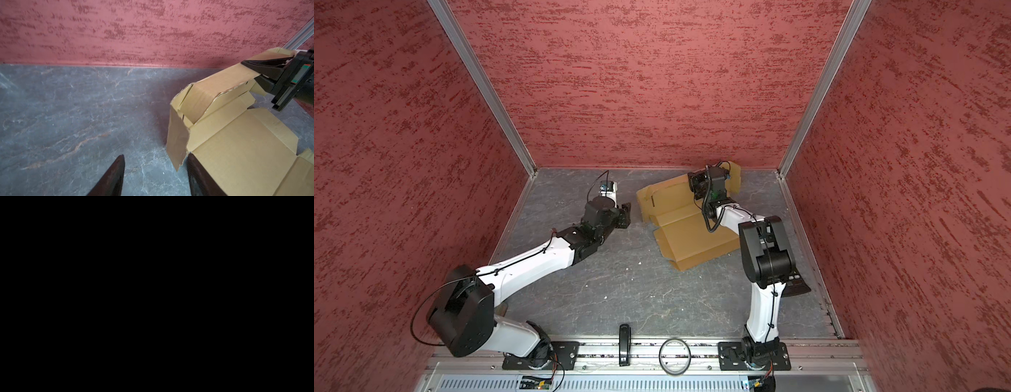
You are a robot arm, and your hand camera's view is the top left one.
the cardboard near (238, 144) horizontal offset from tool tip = Right by 23 cm
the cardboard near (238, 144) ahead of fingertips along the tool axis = 16 cm
